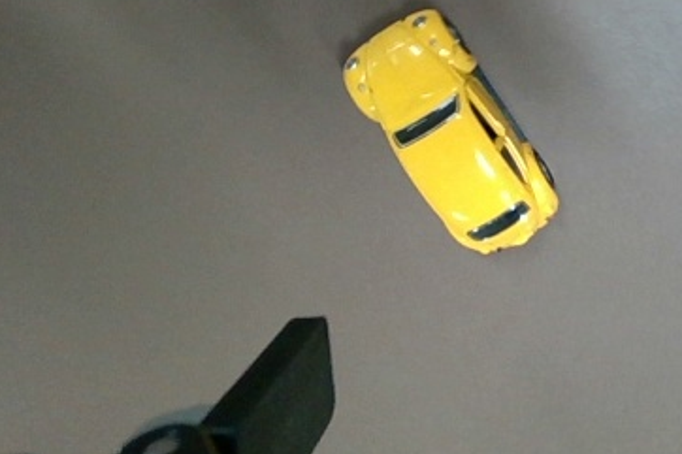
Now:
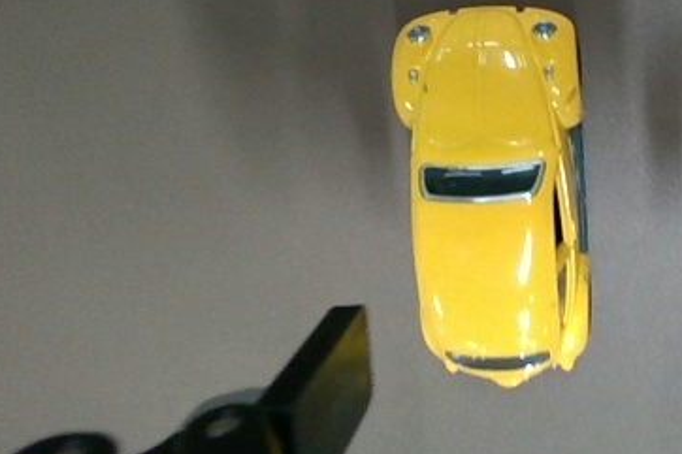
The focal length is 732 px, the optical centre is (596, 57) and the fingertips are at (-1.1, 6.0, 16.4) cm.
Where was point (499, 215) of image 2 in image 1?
[447, 134]
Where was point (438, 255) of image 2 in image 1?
[428, 177]
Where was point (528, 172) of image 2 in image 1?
[451, 103]
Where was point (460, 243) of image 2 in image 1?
[437, 163]
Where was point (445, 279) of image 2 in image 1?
[441, 189]
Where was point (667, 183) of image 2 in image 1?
[553, 77]
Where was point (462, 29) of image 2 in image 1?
[375, 48]
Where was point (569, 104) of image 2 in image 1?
[457, 55]
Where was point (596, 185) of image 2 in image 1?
[510, 99]
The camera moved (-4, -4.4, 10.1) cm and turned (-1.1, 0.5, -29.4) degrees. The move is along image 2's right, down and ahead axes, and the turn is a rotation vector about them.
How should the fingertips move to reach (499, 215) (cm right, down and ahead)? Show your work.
Same point in image 1: (447, 134)
Lens distortion: small
Corrected for the turn = (447, 134) rotated by (1.1, -0.5, 29.4) degrees = (426, 36)
Shift in y = 36 - 215 = -179 px
Pixels from centre = 36 - 57 = -21 px
Depth = (focal length * move down - pixels from centre * move ahead) / shift = (732 * (-4.4) - (-21) * 10.1) / (-179) = (-3220.8 - (-212.1)) / (-179) = -3008.7 / (-179) = 16.8 cm
Right of the camera = (x - centre x) * depth / focal length = (499 - 596) * 16.8 / 732 = -2.2 cm
Down from the camera = (y - centre y) * depth / focal length = (215 - 57) * 16.8 / 732 = 3.6 cm
Offset = (right, down, depth) - fingertips = (-2.2, 3.6, 16.8) - (-1.1, 6.0, 16.4) = (-1.1, -2.4, 0.4) cm
Is that point where the fingertips would close? no
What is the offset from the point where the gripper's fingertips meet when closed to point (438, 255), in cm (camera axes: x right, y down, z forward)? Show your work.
Same point in image 1: (428, 177)
Lens distortion: small
Corrected for the turn = (428, 177) rotated by (1.1, -0.5, 29.4) degrees = (388, 64)
Shift in y = 64 - 255 = -191 px
Pixels from centre = 64 - 57 = 7 px
Depth = (focal length * move down - pixels from centre * move ahead) / shift = (732 * (-4.4) - 7 * 10.1) / (-191) = (-3220.8 - 70.7) / (-191) = -3291.5 / (-191) = 17.2 cm
Right of the camera = (x - centre x) * depth / focal length = (438 - 596) * 17.2 / 732 = -3.7 cm
Down from the camera = (y - centre y) * depth / focal length = (255 - 57) * 17.2 / 732 = 4.7 cm
Offset = (right, down, depth) - fingertips = (-3.7, 4.7, 17.2) - (-1.1, 6.0, 16.4) = (-2.6, -1.3, 0.8) cm
Is that point where the fingertips would close? maybe
